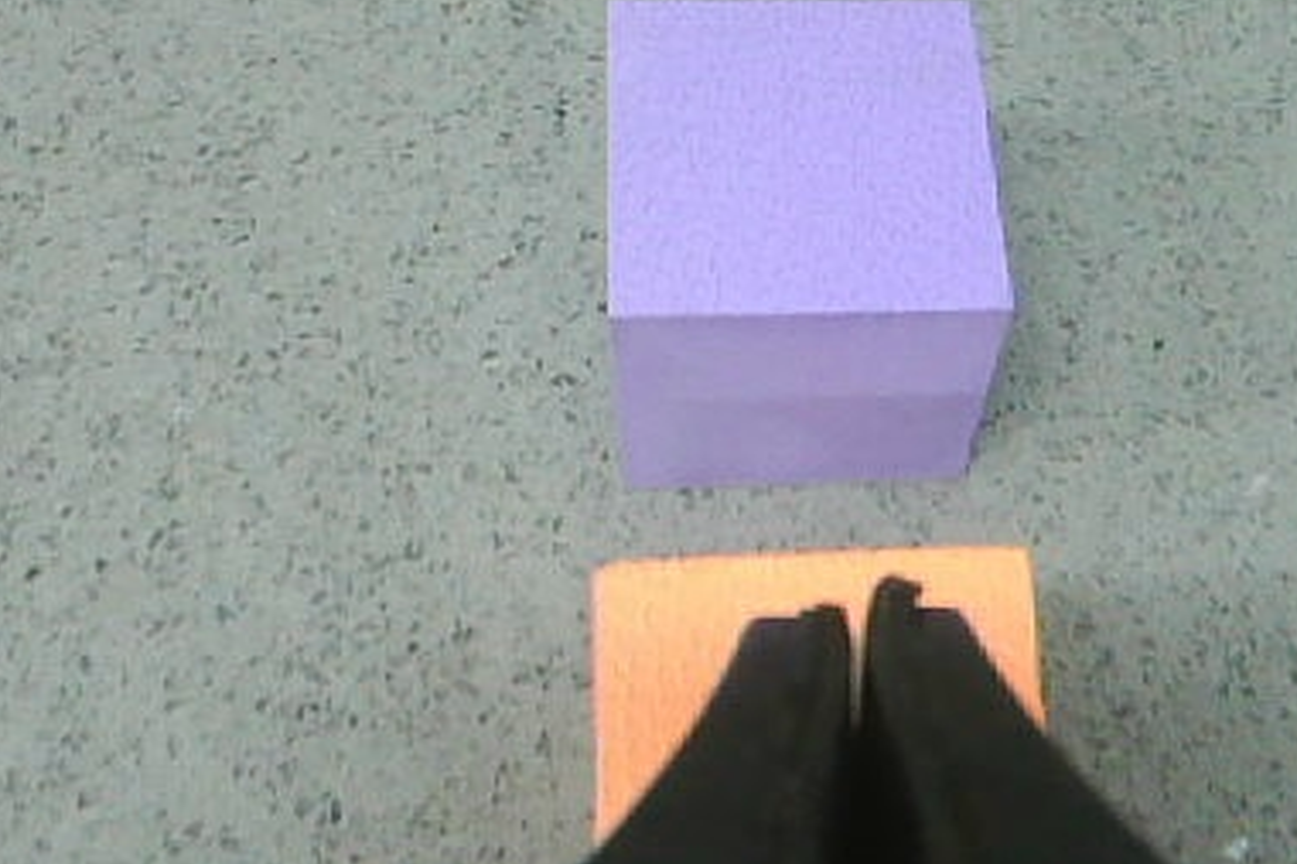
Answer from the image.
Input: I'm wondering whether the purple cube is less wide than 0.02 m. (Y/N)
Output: N.
